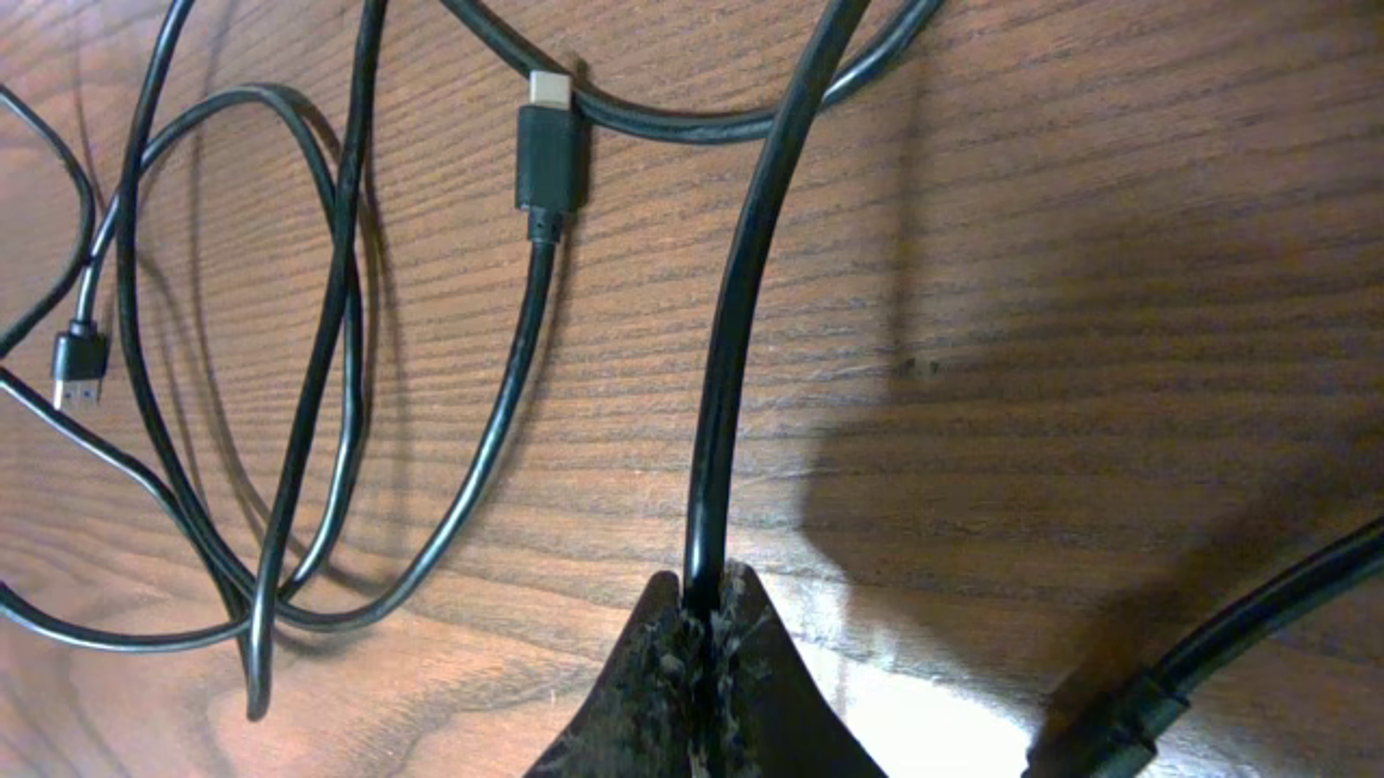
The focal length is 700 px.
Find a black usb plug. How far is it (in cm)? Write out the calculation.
Pixel: (550, 163)
Edges: (548, 243), (554, 74)
Size in pixels = sqrt((554 - 548)**2 + (243 - 74)**2) = 169 px
Real size ~ 3.3 cm
Distance from the camera = focal length * real size / size in pixels = 700 * 3.3 / 169 = 13.7 cm
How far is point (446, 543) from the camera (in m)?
0.16
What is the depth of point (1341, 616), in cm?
8.4
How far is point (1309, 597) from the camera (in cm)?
8.3
